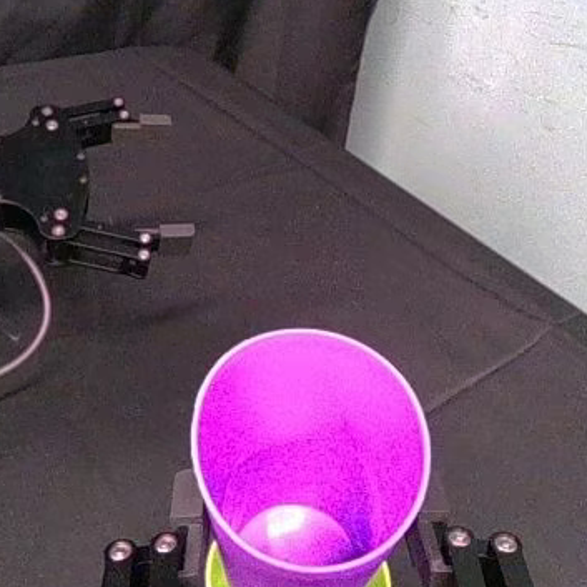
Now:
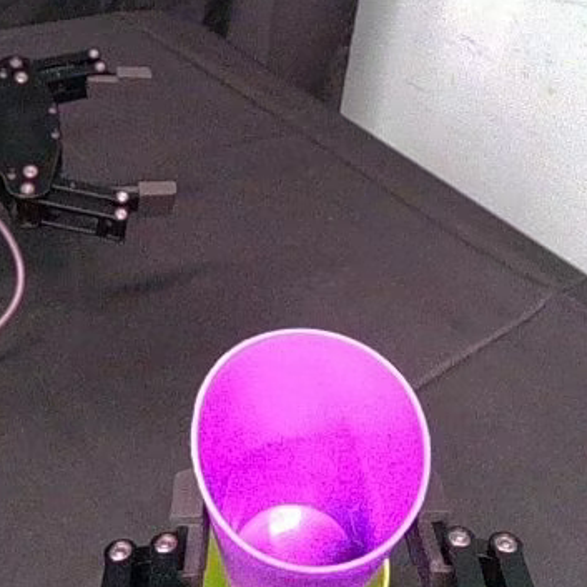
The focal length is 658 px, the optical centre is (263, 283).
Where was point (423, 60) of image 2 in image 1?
[426, 96]
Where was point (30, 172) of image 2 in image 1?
[61, 215]
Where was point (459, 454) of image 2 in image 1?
[457, 482]
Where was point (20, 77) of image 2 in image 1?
[51, 124]
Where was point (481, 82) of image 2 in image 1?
[482, 118]
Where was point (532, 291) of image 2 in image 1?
[529, 325]
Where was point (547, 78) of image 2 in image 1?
[546, 116]
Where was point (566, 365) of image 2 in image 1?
[559, 396]
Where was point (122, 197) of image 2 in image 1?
[144, 238]
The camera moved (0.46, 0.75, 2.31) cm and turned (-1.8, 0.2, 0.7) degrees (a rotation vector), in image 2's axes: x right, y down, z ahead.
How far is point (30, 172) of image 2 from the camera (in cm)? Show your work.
Same point in image 1: (61, 215)
Lens distortion: small
With the camera's turn undone = (61, 215) rotated by (1.8, -0.2, -0.7) degrees = (57, 196)
Disparity in x = 57 - 30 = 27 px
Pixels from centre = 57 - 263 = -206 px
Depth = (focal length · move right - pixels from centre · move ahead) / disparity = (658 · 0.46 - (-206) · 2.31) / 27 = (302.68 - (-475.86)) / 27 = 778.54 / 27 = 28.8 cm
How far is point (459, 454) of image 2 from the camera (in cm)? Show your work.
Same point in image 1: (457, 482)
Lens distortion: small
With the camera's turn undone = (457, 482) rotated by (1.8, -0.2, -0.7) degrees = (455, 457)
Disparity in x = 455 - 459 = -4 px, too small to triangulate
Depth ≈ 33.7 cm
